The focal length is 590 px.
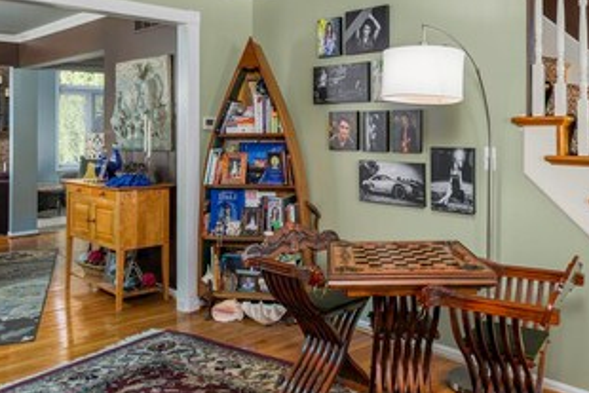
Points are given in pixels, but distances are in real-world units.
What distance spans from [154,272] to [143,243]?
51 centimetres

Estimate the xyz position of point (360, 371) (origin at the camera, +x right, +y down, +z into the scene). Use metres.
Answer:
(0.32, 0.82, 2.90)

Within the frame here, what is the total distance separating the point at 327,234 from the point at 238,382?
35.2 inches

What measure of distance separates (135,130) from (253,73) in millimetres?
1466

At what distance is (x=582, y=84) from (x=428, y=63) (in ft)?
2.51

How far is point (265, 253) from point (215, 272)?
1744 millimetres

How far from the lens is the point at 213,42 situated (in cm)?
441

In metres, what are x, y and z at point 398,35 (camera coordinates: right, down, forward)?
(0.64, -1.00, 3.50)

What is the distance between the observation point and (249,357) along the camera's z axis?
3518mm

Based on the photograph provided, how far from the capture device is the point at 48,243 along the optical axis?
7.12 meters

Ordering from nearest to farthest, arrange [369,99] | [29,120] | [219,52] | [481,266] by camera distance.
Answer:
[481,266] → [369,99] → [219,52] → [29,120]

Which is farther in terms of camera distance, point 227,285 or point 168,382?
point 227,285

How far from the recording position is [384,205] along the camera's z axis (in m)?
3.75

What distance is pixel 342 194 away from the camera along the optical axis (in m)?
4.01

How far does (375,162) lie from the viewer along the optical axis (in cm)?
375

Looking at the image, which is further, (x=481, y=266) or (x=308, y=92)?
(x=308, y=92)

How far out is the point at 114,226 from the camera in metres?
4.45

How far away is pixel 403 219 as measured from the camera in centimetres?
366

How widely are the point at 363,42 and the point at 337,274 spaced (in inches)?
75.7

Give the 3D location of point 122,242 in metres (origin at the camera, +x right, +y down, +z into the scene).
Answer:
(-1.21, 0.30, 4.45)

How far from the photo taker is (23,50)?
24.6ft

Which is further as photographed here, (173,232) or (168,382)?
(173,232)

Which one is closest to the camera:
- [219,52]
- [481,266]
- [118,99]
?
[481,266]
